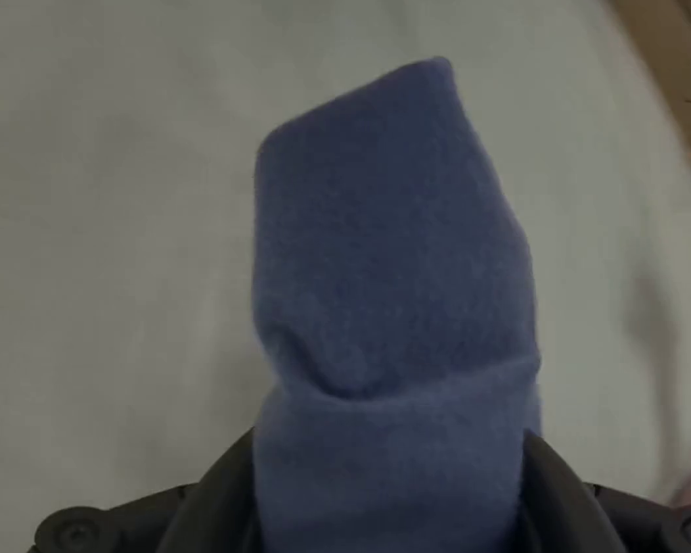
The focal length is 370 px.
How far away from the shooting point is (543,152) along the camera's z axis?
0.298 m

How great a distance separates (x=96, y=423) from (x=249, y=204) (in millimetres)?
129

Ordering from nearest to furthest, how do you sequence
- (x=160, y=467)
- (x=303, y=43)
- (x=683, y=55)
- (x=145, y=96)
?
1. (x=160, y=467)
2. (x=145, y=96)
3. (x=303, y=43)
4. (x=683, y=55)

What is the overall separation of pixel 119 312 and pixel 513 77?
0.384 meters

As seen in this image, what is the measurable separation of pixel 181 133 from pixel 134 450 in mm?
155

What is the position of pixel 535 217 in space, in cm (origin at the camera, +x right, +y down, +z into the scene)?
(15.0, -4.5, 26.8)

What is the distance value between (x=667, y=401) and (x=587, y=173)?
0.280 metres

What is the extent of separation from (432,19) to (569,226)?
231 mm

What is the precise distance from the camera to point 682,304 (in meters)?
0.373

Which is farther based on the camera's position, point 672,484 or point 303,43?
point 672,484

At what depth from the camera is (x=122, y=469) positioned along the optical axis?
0.446ft

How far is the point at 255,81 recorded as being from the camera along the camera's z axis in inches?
7.86

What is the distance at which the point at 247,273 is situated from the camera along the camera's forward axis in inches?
6.96

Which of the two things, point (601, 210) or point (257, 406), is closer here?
point (257, 406)

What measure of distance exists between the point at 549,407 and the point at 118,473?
25.9 centimetres

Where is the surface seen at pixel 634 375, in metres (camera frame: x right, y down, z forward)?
(0.273, 0.104, 0.281)

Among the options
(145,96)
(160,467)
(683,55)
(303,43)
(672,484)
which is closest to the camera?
(160,467)

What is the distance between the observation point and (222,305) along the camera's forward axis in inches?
6.67

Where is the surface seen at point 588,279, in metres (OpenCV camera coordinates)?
(0.211, 0.007, 0.280)

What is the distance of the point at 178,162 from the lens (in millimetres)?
174

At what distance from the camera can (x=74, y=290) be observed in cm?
14.4

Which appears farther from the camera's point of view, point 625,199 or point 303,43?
point 625,199

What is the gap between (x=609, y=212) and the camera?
0.327 m
